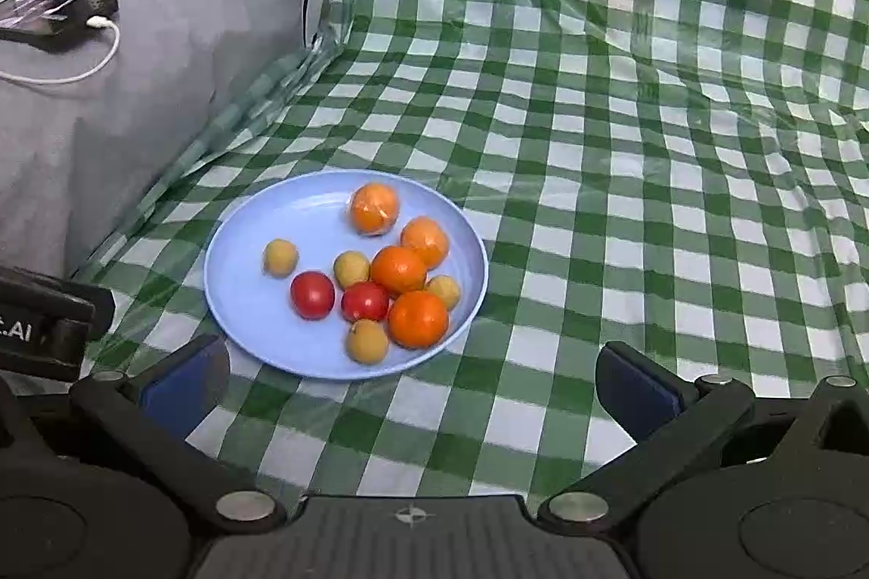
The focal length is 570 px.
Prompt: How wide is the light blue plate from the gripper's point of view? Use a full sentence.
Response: Width-wise, the light blue plate comes in at 19.5 cm.

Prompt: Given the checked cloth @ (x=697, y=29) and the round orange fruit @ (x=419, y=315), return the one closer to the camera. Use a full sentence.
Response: Comparing how far the checked cloth @ (x=697, y=29) and the round orange fruit @ (x=419, y=315) are from the camera, the nearer is the round orange fruit.

